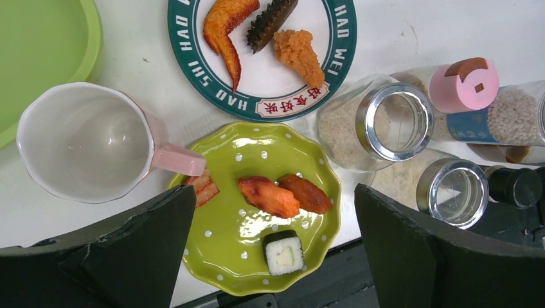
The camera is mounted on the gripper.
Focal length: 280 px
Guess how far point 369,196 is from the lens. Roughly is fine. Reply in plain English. About 5 inches from the camera.
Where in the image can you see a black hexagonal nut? I'd need a view that shows the black hexagonal nut, and this one doesn't.
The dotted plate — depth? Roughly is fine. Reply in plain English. 13 inches from the camera.
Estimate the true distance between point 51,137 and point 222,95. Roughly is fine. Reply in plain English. Somewhere around 6 inches.
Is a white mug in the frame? yep
